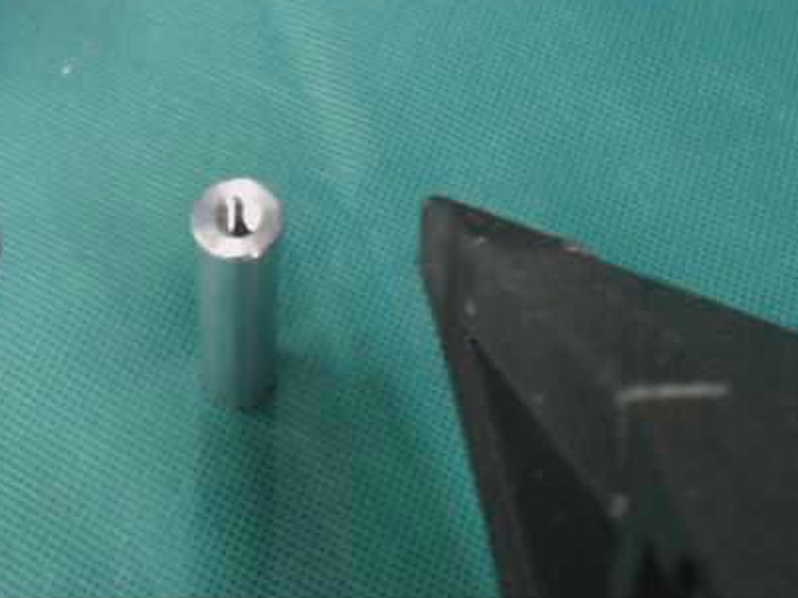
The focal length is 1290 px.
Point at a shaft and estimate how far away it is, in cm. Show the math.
Pixel: (236, 299)
Opposite edges: (197, 294), (276, 294)
Size in the image = 276 − 197 = 79 px
True size ≈ 1.1 cm
Depth = focal length × true size / size in the image = 1290 × 1.1 / 79 = 18.0 cm
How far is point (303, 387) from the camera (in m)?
0.201
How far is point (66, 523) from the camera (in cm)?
19.0
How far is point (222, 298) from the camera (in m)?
0.169
